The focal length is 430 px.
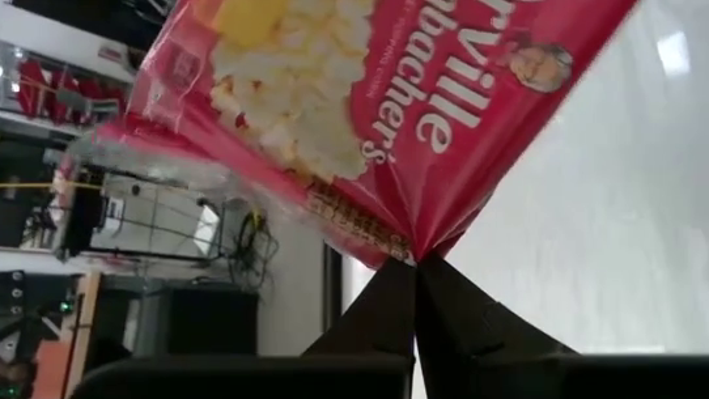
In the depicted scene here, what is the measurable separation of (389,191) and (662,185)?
24.2 centimetres

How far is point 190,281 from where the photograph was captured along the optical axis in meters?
2.668

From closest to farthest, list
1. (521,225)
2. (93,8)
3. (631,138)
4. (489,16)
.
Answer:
(489,16) < (631,138) < (521,225) < (93,8)

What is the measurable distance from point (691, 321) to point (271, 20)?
0.890 ft

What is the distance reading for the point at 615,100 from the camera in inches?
11.37

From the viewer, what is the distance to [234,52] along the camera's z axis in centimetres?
10.9

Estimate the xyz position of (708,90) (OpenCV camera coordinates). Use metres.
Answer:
(0.217, -0.066, 0.243)

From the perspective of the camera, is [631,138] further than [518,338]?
Yes

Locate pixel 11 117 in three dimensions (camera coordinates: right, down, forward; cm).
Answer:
(-289.7, -69.7, 372.4)

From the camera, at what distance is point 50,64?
12.586 feet

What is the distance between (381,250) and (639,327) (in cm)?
23.7

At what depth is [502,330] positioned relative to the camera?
0.063 m

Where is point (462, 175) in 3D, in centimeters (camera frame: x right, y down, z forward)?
(2.4, -0.5, 9.4)

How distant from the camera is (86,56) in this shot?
3928 millimetres

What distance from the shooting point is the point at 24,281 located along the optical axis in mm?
2702

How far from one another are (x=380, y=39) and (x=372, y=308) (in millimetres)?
62

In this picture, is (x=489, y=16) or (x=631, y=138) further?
(x=631, y=138)

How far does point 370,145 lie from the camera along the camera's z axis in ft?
0.333

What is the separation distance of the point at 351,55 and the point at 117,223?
331.8 cm

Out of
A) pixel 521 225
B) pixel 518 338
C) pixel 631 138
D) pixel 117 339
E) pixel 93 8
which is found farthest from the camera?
pixel 93 8

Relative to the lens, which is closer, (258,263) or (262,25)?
(262,25)

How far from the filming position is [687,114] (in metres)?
0.250

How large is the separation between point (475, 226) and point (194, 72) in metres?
0.301
